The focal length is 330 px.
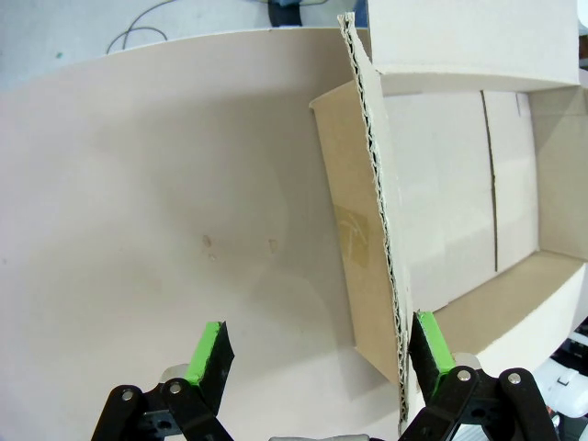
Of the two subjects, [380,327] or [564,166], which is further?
[564,166]

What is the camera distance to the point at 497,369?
0.951 ft

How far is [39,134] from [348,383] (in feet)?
1.291

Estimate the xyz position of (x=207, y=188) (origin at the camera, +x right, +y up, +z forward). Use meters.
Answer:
(-0.071, 0.030, 0.265)

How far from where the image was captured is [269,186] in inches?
11.06

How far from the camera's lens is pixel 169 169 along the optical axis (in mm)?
252

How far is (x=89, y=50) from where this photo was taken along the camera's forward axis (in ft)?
2.857

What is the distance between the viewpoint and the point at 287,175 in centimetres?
28.5

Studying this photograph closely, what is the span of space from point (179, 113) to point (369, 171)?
15.6 cm

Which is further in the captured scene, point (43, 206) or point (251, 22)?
point (251, 22)

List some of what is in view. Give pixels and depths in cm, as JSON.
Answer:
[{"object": "box", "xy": [459, 184], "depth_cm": 34.7}]

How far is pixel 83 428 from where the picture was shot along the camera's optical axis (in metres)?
0.252

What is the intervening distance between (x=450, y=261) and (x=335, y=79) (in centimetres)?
23.9

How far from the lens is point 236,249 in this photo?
280 mm

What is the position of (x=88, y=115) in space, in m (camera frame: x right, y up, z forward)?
(-0.165, 0.089, 0.223)

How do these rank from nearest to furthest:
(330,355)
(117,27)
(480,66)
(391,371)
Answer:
(480,66)
(391,371)
(330,355)
(117,27)

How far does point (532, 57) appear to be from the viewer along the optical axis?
238mm

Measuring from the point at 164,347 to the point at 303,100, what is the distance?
0.829ft
